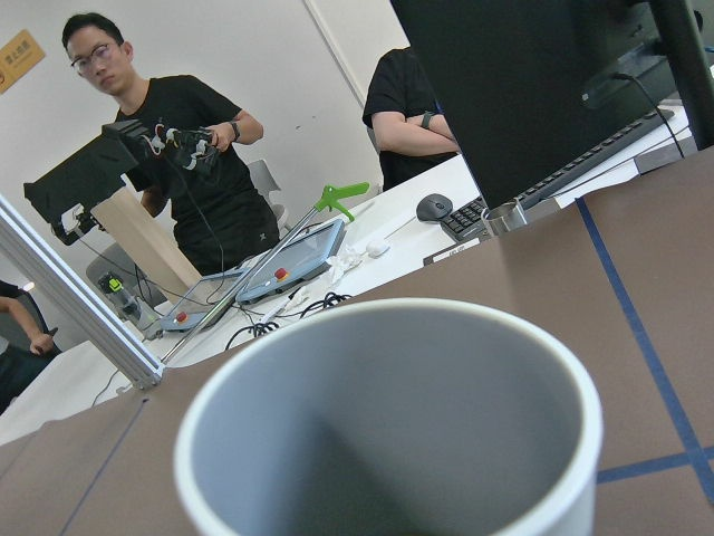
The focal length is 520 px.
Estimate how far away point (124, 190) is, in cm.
158.1
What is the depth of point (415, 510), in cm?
16.6
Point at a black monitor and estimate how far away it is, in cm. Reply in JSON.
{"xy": [519, 69], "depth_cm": 65.4}
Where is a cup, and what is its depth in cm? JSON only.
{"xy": [405, 415], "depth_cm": 15.3}
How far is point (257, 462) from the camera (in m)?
0.13
